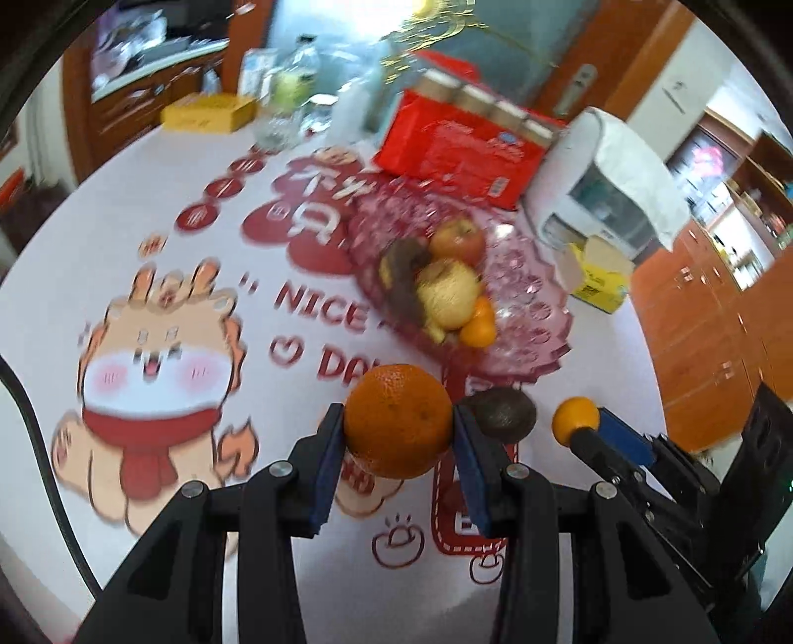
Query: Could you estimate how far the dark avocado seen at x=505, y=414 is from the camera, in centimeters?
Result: That's 24.2 cm.
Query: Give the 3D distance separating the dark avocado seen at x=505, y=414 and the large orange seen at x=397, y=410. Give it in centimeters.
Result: 17.3 cm or so.
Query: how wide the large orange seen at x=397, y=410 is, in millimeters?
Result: About 40 mm, judging by the image.
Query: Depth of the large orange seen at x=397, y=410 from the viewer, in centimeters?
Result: The large orange seen at x=397, y=410 sits about 10.2 cm away.
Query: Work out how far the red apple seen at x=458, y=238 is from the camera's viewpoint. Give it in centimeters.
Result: Around 32.6 cm.
